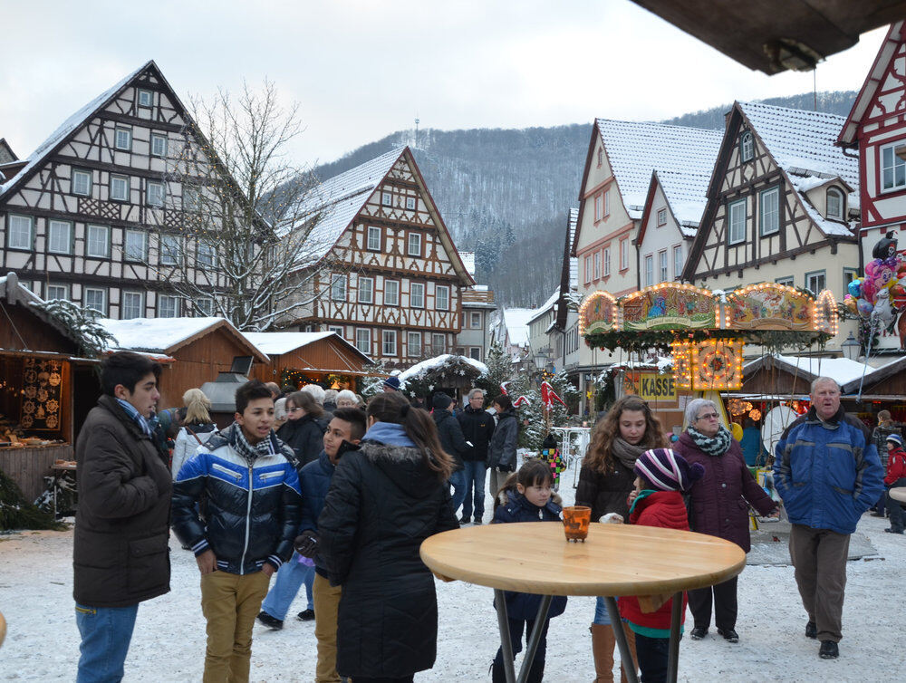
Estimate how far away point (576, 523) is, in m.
3.463
